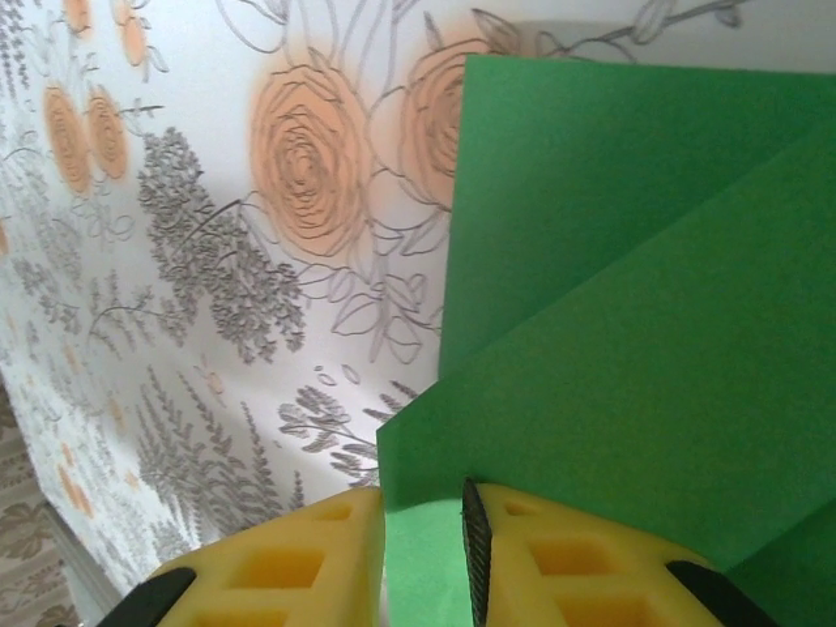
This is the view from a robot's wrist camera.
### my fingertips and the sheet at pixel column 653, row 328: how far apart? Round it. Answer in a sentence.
Right now, the sheet at pixel column 653, row 328 is 0.05m from the gripper tips.

